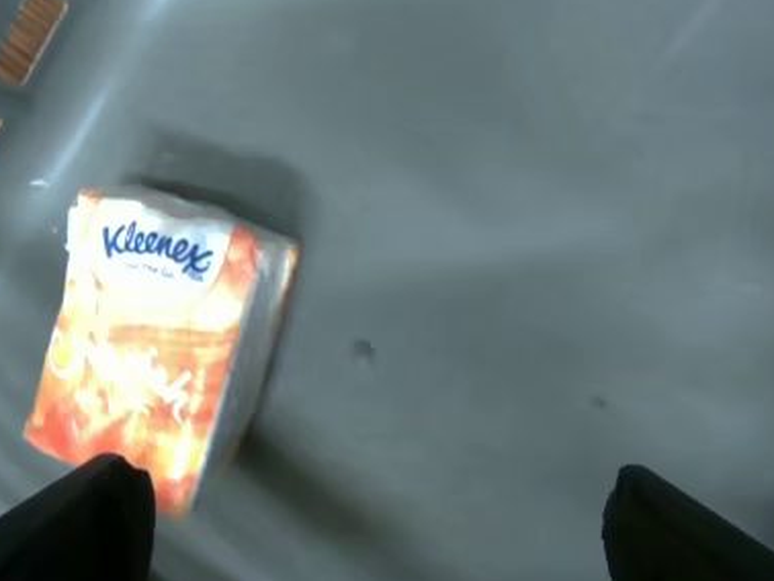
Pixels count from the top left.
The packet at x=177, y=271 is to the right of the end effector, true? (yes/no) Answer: No
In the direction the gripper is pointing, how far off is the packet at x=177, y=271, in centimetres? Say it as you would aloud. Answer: Seven centimetres
